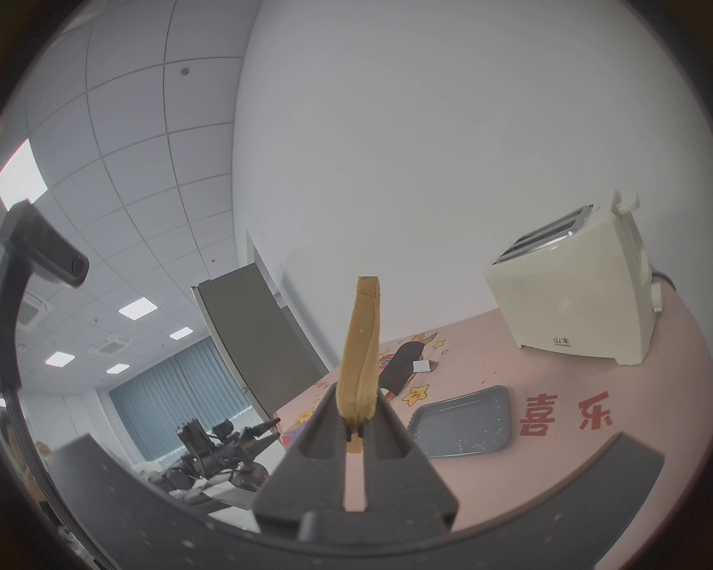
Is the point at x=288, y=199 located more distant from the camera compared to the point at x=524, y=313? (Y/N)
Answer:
Y
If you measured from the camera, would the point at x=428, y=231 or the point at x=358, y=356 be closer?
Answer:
the point at x=358, y=356
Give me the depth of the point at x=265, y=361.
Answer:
115 centimeters
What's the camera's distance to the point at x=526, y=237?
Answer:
24 centimeters
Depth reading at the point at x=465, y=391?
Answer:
27 centimeters
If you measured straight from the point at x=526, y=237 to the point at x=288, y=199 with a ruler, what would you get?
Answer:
114 centimeters
